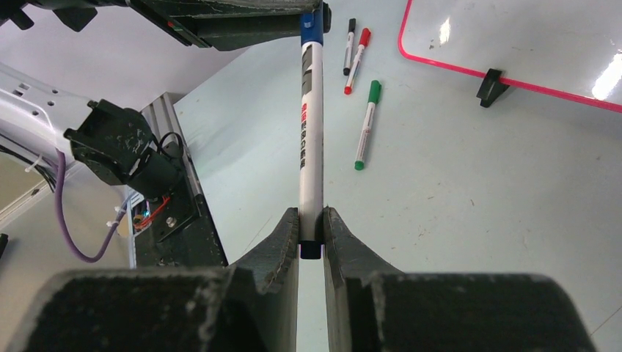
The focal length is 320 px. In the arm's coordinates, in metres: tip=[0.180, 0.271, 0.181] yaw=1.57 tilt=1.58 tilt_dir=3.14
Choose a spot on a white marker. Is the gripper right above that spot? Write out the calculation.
White marker: pixel (311, 132)
Going straight down, the gripper lands at: (312, 213)
Offset right in the image ≈ 0.011 m
Offset up in the image ≈ 0.026 m
Image right, in the arm's axes = (cos(yaw), sin(yaw)) = (cos(1.57), sin(1.57)) = (0.001, 1.000)
Image up, in the arm's axes = (-sin(yaw), cos(yaw)) = (-1.000, 0.001)
Move = offset right · image right + offset up · image up = 0.011 · (0.001, 1.000) + 0.026 · (-1.000, 0.001) = (-0.026, 0.011) m
New position = tip + move = (0.180, 0.271) + (-0.026, 0.011) = (0.154, 0.282) m
Distance to move = √((-0.026)² + 0.011²) = 0.028 m
Lined up (within 0.02 m)? 0.028 ≥ 0.02, so no
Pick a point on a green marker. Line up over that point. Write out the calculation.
Green marker: pixel (366, 125)
Going straight down, the gripper lands at: (312, 213)
Offset right in the image ≈ 0.007 m
Offset up in the image ≈ 0.213 m
Image right, in the arm's axes = (cos(yaw), sin(yaw)) = (cos(1.57), sin(1.57)) = (0.001, 1.000)
Image up, in the arm's axes = (-sin(yaw), cos(yaw)) = (-1.000, 0.001)
Move = offset right · image right + offset up · image up = 0.007 · (0.001, 1.000) + 0.213 · (-1.000, 0.001) = (-0.213, 0.007) m
New position = tip + move = (0.180, 0.271) + (-0.213, 0.007) = (-0.033, 0.278) m
Distance to move = √((-0.213)² + 0.007²) = 0.213 m
Already lined up (within 0.02 m)? 0.213 ≥ 0.02, so no
